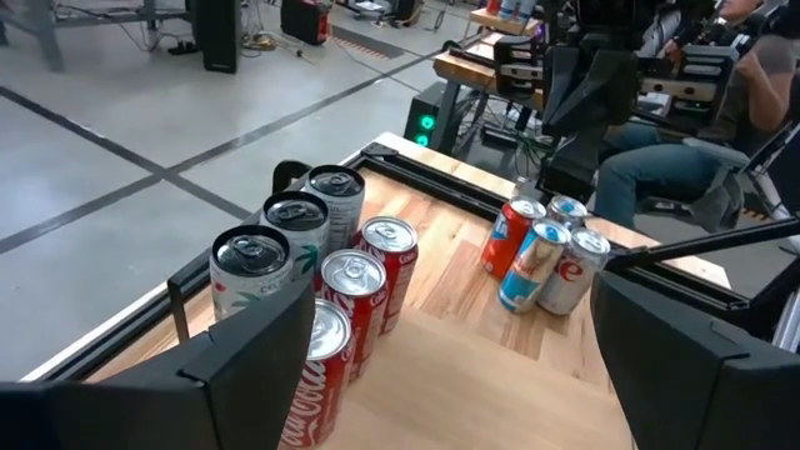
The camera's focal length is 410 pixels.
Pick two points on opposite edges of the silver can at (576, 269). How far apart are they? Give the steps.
Actual size ~ 13.1 cm
Opposite edges: (554, 313), (597, 232)
Apparent size = sqrt((597 - 554)**2 + (313 - 232)**2) = 92 px
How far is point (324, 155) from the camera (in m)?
2.61
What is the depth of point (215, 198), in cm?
204.1
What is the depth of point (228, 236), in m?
0.30
